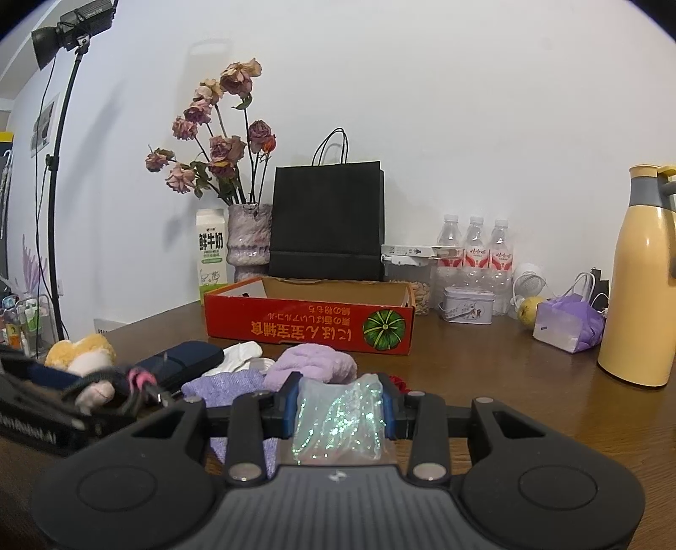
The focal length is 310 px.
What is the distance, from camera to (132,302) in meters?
1.022

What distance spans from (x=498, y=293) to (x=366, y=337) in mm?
410

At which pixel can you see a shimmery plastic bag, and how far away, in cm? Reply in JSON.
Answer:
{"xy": [338, 419], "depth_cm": 10.2}

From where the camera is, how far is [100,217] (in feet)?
3.272

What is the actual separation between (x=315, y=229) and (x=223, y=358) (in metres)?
0.402

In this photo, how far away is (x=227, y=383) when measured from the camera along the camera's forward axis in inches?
11.08

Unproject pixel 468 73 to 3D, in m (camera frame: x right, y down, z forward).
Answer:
(0.336, -0.601, 0.602)

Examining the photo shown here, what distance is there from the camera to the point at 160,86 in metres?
0.819

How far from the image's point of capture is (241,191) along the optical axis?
27.10 inches

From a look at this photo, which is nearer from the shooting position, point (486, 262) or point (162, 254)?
point (486, 262)

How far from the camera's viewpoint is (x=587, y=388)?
30.2 cm

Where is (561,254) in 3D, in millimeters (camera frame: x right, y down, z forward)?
(563, -128, 643)

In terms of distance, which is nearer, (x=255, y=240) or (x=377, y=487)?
(x=377, y=487)

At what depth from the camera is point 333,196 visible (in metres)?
0.657

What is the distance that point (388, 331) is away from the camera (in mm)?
432

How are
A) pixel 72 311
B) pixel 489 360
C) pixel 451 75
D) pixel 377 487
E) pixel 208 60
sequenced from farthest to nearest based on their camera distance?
1. pixel 72 311
2. pixel 208 60
3. pixel 451 75
4. pixel 489 360
5. pixel 377 487

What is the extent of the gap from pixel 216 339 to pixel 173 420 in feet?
1.427

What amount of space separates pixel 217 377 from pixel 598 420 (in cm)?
40.0
